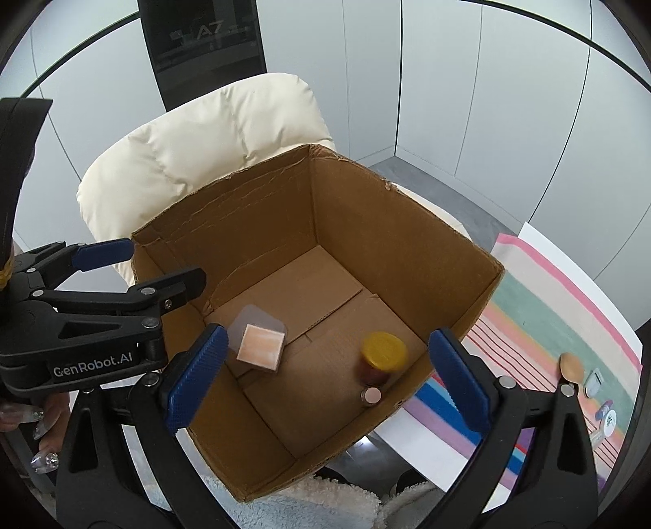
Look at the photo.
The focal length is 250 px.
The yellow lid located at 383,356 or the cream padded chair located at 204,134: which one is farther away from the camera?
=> cream padded chair
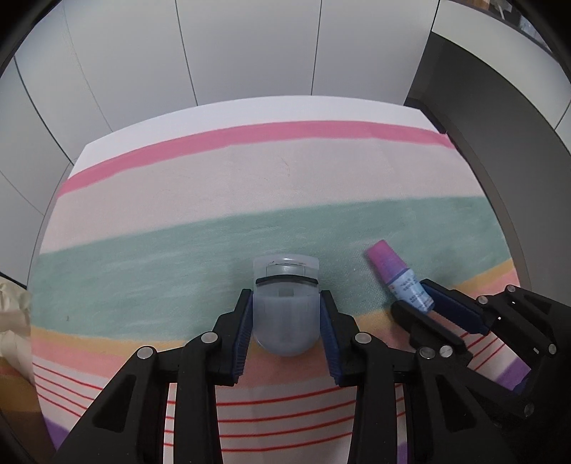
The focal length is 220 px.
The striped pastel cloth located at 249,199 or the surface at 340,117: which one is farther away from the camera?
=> surface at 340,117
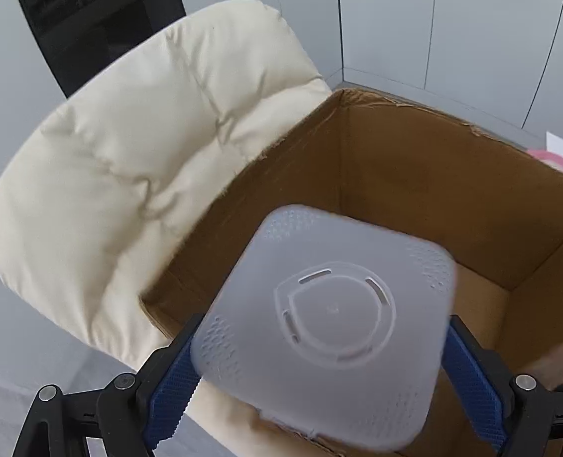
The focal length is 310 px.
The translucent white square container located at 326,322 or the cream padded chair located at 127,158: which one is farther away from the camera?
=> cream padded chair
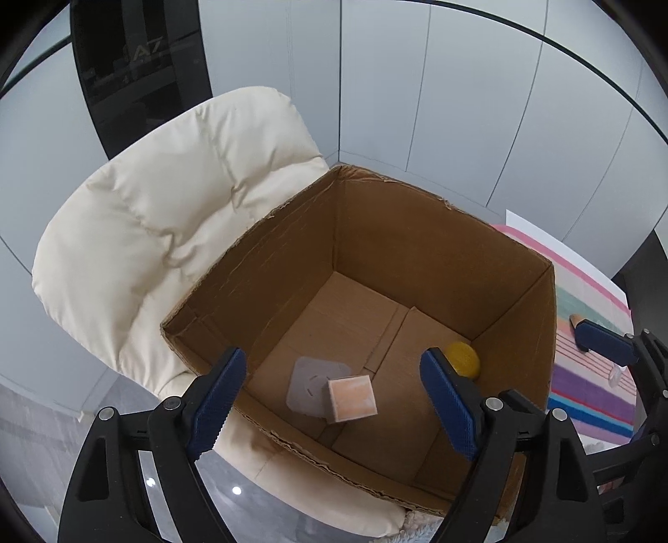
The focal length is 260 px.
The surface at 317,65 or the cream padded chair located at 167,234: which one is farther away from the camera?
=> surface at 317,65
